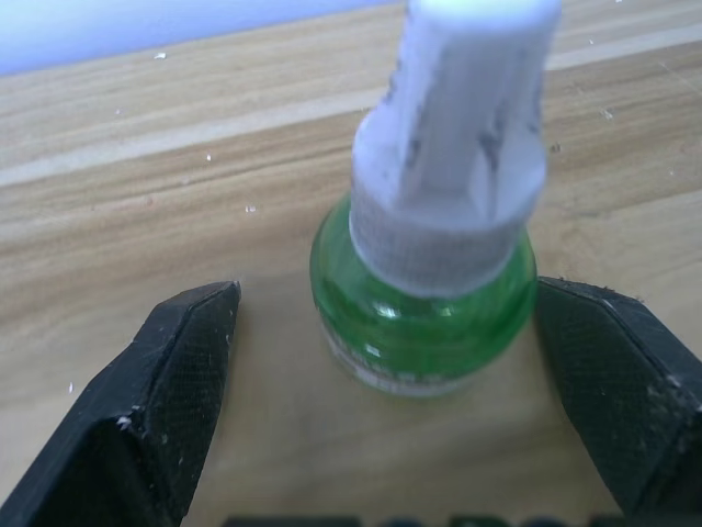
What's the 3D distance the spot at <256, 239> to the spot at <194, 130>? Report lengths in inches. 1.9 inches
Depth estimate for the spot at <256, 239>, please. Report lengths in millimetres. 118 millimetres
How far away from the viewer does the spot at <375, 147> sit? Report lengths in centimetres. 5.7 centimetres
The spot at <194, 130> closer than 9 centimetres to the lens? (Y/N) N
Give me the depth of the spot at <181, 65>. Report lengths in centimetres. 15.5 centimetres
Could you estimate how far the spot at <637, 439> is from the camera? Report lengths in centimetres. 6.4 centimetres
